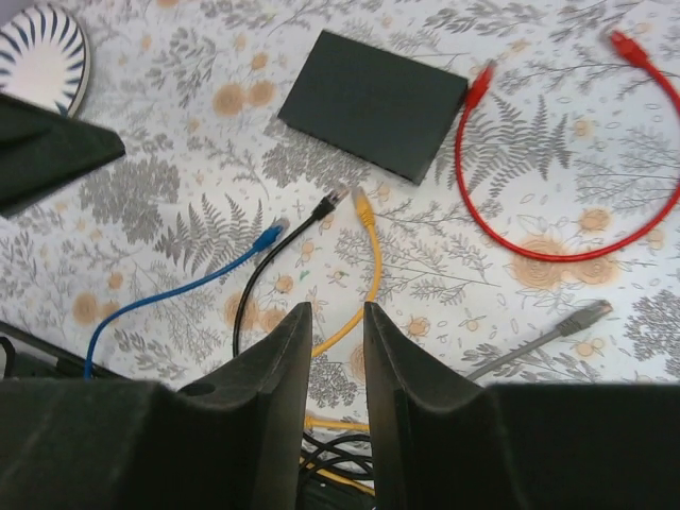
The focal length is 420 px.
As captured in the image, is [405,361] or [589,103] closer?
[405,361]

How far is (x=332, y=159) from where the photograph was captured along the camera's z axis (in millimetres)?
422

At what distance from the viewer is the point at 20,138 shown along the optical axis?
21.4cm

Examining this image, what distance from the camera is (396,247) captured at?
393 millimetres

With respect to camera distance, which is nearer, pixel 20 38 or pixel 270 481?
pixel 270 481

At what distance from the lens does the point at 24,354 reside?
0.525 m

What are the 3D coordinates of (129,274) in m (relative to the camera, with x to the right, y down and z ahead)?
(-0.247, 0.017, 0.486)

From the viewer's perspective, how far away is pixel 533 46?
37.4 cm

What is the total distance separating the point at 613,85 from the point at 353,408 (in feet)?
1.192

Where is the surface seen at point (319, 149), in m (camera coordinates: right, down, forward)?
(-0.022, -0.113, 0.428)

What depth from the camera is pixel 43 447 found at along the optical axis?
31mm

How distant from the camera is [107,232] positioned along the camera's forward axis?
19.80 inches

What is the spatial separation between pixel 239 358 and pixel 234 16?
0.501 metres

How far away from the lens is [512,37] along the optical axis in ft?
1.248

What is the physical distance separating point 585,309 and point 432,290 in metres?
0.124

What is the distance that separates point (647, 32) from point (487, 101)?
0.136 metres

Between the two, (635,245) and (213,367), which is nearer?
(635,245)
